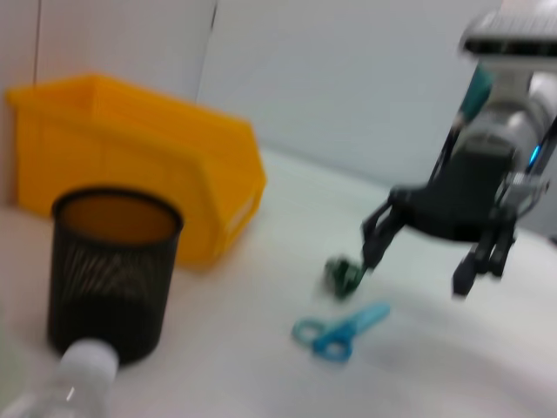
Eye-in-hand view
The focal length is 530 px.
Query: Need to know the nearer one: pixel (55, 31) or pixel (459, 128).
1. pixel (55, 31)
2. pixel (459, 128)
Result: 1
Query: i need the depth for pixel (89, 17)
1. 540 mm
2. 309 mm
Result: 1
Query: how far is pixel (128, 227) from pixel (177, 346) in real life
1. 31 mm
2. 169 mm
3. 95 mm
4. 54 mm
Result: 3
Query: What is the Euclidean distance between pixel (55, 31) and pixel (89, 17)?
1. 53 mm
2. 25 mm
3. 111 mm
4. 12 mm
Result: 1
